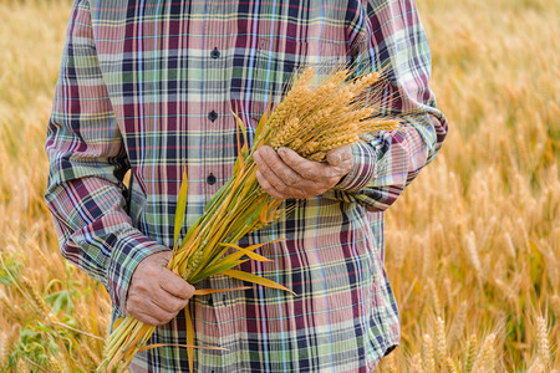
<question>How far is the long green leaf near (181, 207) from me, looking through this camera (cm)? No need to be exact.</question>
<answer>Approximately 135 centimetres.</answer>
